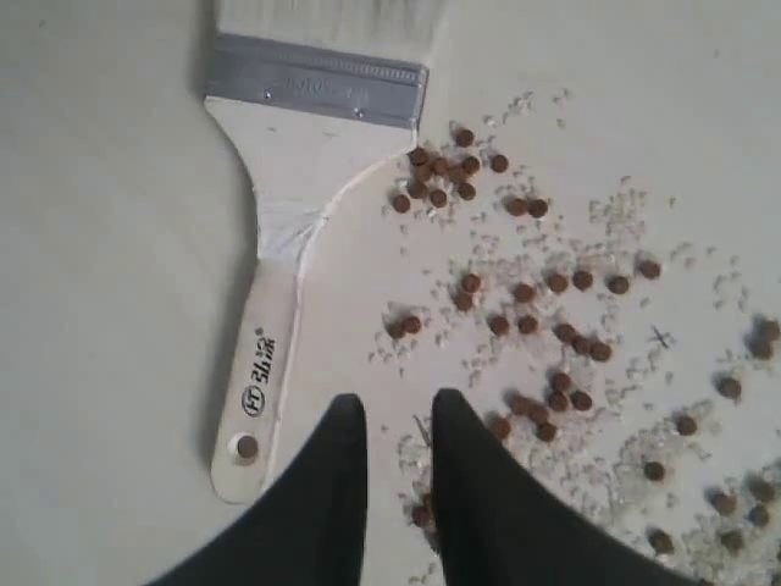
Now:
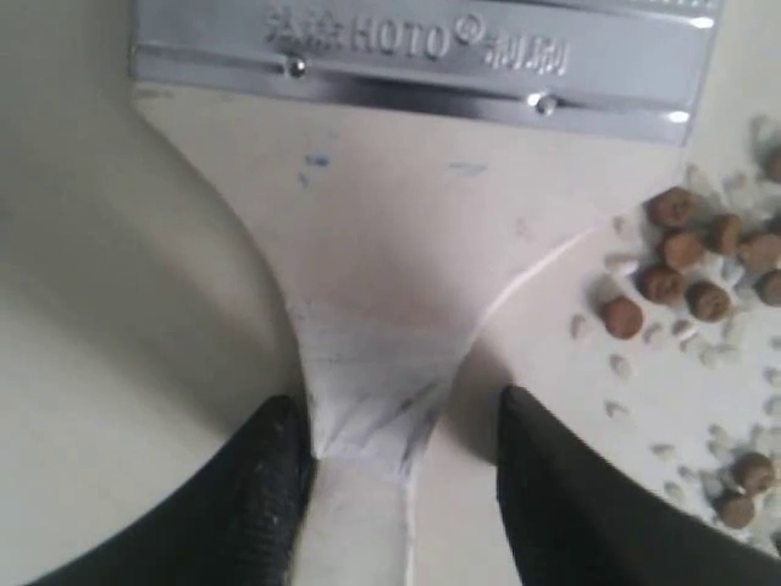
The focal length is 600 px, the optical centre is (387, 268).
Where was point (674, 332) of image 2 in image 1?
[427, 213]
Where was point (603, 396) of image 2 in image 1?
[398, 244]
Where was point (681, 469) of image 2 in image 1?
[437, 282]
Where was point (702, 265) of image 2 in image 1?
[434, 181]
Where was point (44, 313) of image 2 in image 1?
[150, 207]
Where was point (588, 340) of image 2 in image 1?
[389, 217]
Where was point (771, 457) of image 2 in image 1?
[479, 275]
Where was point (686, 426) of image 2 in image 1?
[437, 259]
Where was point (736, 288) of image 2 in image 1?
[451, 192]
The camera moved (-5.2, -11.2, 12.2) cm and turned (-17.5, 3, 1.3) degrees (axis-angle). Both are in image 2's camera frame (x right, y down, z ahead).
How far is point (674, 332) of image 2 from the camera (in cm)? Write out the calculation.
In image 1: (427, 213)
Lens distortion: small
Without the rotation = (427, 213) rotated by (17.5, -3, -1.3) degrees = (394, 16)
Parallax in y = 16 - 332 = -316 px
Pixels from centre = 16 - 268 = -252 px
Depth = (focal length × move down - pixels from centre × move ahead) / parallax = (600 × (-11.2) - (-252) × 12.2) / (-316) = (-6720 - (-3074.4)) / (-316) = -3645.6 / (-316) = 11.5 cm
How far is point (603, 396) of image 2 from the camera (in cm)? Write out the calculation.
In image 1: (398, 244)
Lens distortion: small
Without the rotation = (398, 244) rotated by (17.5, -3, -1.3) degrees = (363, 52)
Parallax in y = 52 - 396 = -344 px
Pixels from centre = 52 - 268 = -216 px
Depth = (focal length × move down - pixels from centre × move ahead) / parallax = (600 × (-11.2) - (-216) × 12.2) / (-344) = (-6720 - (-2635.2)) / (-344) = -4084.8 / (-344) = 11.9 cm
